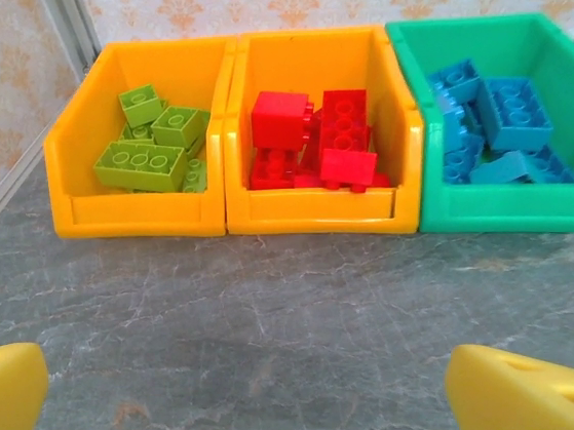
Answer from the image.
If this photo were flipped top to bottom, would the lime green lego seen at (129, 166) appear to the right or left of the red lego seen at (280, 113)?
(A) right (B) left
B
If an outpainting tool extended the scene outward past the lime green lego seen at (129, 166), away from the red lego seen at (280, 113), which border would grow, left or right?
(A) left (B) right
A
